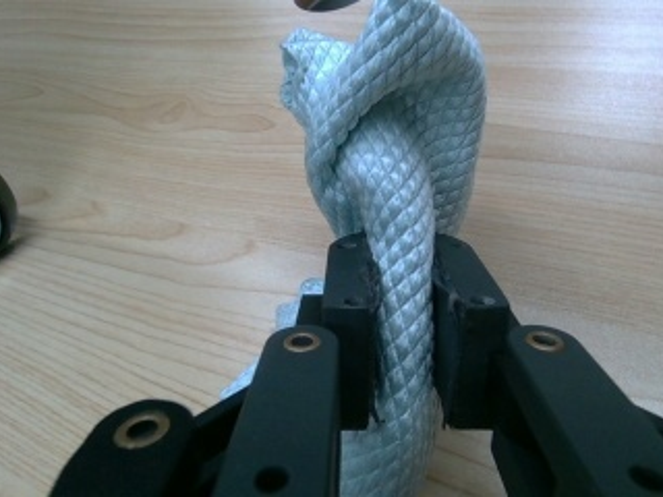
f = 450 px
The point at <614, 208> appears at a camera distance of 13.2 cm.
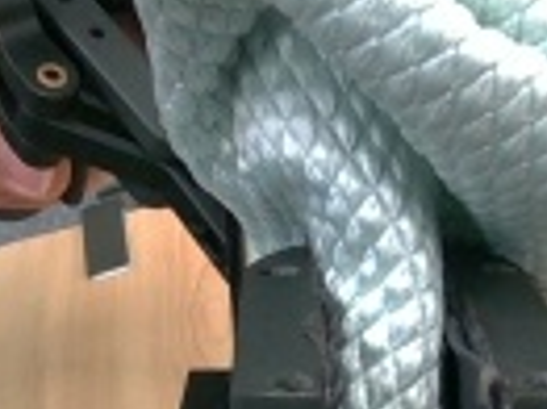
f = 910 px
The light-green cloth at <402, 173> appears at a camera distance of 8.4 cm.
